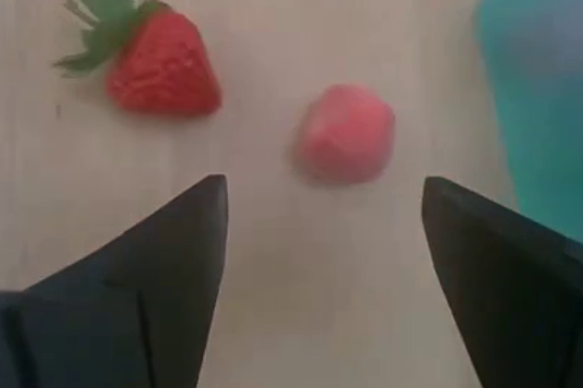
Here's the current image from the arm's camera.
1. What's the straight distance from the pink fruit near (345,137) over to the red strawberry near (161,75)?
2.3in
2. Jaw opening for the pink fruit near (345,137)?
1.1in
